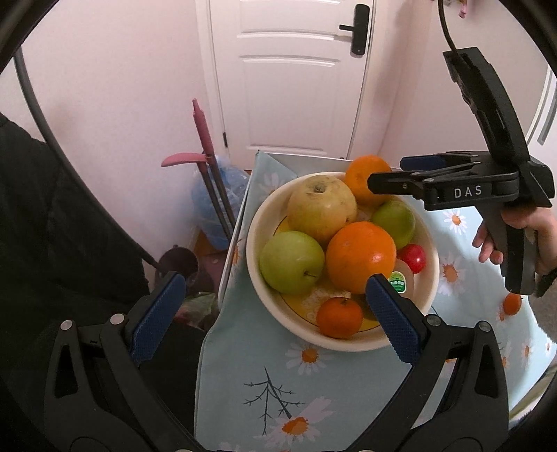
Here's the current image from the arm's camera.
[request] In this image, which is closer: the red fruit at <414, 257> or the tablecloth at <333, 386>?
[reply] the tablecloth
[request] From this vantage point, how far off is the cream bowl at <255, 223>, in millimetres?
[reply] roughly 194 millimetres
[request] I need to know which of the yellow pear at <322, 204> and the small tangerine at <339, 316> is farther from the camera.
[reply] the yellow pear
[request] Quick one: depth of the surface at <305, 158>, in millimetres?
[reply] roughly 270 millimetres
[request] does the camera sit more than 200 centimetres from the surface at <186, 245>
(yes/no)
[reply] no
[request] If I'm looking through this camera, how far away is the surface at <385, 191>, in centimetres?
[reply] roughly 15.7 centimetres
